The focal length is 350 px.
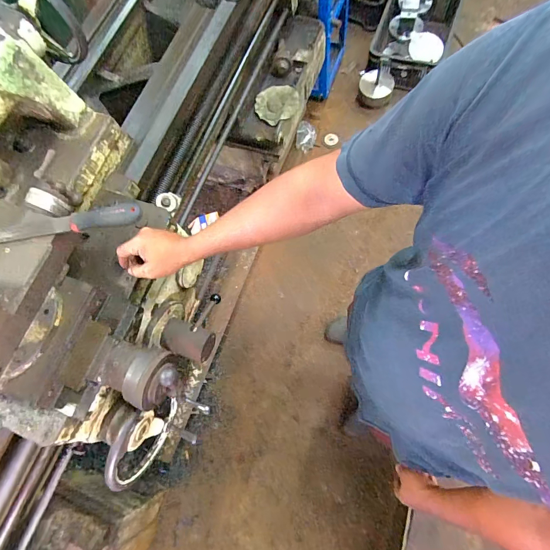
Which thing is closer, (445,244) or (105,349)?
(445,244)

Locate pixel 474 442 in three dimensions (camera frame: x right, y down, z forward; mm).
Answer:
(185, 155, 329)

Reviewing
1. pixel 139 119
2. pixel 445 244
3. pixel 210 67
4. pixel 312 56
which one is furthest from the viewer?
pixel 312 56

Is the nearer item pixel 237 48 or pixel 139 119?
pixel 139 119

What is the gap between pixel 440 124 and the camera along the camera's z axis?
295 millimetres

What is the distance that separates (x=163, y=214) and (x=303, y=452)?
1.152m

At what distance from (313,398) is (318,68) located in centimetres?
131.8

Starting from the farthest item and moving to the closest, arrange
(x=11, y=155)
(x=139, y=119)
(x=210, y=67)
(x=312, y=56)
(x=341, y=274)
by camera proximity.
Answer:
(x=341, y=274)
(x=312, y=56)
(x=210, y=67)
(x=139, y=119)
(x=11, y=155)

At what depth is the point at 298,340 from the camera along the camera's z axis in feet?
5.089

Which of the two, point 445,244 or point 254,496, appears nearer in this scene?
point 445,244

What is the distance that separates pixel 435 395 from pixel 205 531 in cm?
140.5

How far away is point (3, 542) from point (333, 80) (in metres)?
2.149

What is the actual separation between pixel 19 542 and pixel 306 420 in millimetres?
962

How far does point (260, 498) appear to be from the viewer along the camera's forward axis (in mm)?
1393

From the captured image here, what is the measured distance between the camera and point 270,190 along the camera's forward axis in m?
0.510

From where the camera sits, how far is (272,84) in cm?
131.1

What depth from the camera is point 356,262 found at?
1581mm

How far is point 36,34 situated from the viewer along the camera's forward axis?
2.245 feet

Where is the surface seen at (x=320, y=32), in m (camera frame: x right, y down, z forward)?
(0.168, -0.895, 1.309)

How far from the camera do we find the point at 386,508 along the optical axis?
1.359m

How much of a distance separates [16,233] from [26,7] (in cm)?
43.3

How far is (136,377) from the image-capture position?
0.602 meters

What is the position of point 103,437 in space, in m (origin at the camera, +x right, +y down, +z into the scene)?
(-0.349, 0.331, 0.720)
